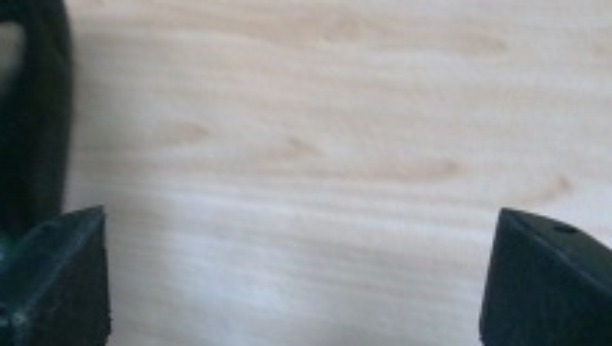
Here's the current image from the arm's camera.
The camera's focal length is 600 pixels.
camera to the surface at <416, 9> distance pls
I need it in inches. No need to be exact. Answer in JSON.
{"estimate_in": 10}
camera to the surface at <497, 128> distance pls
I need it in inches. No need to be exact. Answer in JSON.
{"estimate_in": 8}
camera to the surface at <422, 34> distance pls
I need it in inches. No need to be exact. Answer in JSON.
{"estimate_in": 9}
